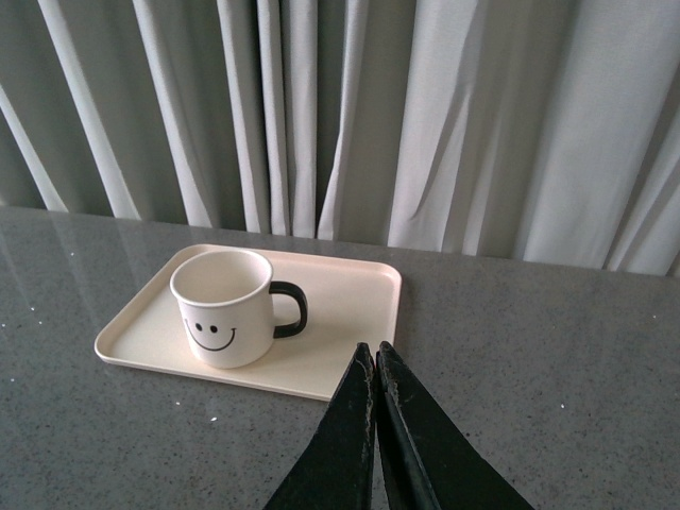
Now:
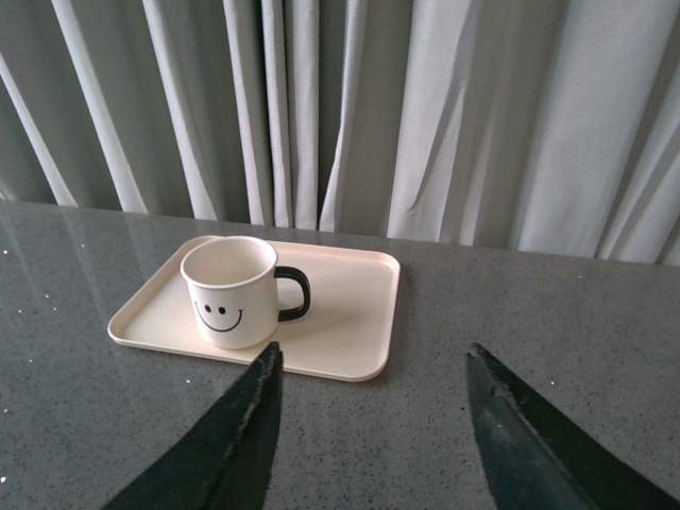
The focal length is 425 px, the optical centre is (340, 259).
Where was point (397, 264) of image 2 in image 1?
[399, 275]
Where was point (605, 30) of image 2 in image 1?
[619, 33]
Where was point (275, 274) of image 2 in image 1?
[270, 290]
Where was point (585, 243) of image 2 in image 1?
[594, 254]
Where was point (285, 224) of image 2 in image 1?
[282, 232]
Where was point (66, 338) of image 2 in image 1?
[51, 355]
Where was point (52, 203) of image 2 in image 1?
[41, 208]
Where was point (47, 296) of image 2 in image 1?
[32, 309]
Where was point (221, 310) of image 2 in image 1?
[213, 329]
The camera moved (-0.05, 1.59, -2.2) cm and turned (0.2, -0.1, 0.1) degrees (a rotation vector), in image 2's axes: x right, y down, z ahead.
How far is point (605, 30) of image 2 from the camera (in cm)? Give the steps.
In image 1: (619, 33)
Lens distortion: small
Without the rotation = (619, 33) rotated by (-0.2, 0.1, -0.1) degrees = (619, 34)
Disparity in x = 619 - 605 = 14 px
Pixels from centre = 619 - 340 = 279 px
Depth = (focal length × move right - pixels from centre × move ahead) / disparity = (425 × (-0.05) - 279 × (-2.2)) / 14 = (-21.25 - (-613.8)) / 14 = 592.55 / 14 = 42.3 cm
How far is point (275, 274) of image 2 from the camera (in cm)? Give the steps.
In image 1: (270, 290)
Lens distortion: small
Without the rotation = (270, 290) rotated by (-0.2, 0.1, -0.1) degrees = (271, 292)
Disparity in y = 292 - 274 = 18 px
Pixels from centre = 292 - 259 = 33 px
Depth = (focal length × move down - pixels from centre × move ahead) / disparity = (425 × 1.59 - 33 × (-2.2)) / 18 = (675.75 - (-72.6)) / 18 = 748.35 / 18 = 41.6 cm
